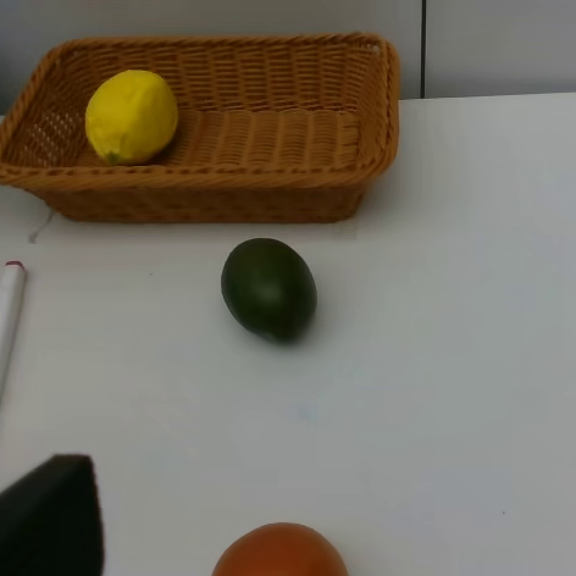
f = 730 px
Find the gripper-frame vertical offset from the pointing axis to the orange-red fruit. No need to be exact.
down: 16cm

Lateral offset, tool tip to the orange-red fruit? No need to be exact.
left: 4cm

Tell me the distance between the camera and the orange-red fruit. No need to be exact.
33cm

